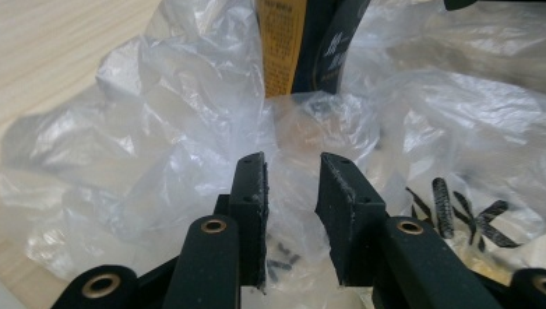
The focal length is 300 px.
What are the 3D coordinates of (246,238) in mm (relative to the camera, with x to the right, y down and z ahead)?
(-7, 22, 78)

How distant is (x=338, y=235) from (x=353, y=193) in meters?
0.014

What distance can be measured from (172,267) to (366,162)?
111 mm

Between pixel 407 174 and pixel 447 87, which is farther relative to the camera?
pixel 447 87

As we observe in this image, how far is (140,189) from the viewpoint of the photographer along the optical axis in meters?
0.165

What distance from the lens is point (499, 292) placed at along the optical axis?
0.063 m

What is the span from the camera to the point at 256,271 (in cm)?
7.9

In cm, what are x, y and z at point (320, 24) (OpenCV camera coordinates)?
(2.0, -5.4, 12.8)

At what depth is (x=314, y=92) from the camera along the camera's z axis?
0.533ft

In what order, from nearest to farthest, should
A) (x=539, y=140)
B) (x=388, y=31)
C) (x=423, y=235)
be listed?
(x=423, y=235), (x=539, y=140), (x=388, y=31)

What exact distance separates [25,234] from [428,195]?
0.666ft

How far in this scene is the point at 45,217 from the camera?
0.159 m

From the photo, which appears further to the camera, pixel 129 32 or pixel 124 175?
pixel 129 32

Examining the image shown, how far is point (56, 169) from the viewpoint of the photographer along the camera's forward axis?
0.170 meters

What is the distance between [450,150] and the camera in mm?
154

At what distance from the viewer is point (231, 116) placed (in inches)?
7.24

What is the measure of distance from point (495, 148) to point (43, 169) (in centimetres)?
25.2

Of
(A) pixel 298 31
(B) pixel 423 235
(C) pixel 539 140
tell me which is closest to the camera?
(B) pixel 423 235

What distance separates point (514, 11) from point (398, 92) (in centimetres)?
14.6

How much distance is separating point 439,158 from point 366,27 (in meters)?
0.146

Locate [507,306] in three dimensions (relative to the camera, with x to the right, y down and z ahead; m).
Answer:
(0.047, 0.030, 0.061)

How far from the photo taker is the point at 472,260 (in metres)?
0.117

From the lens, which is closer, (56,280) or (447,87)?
(56,280)
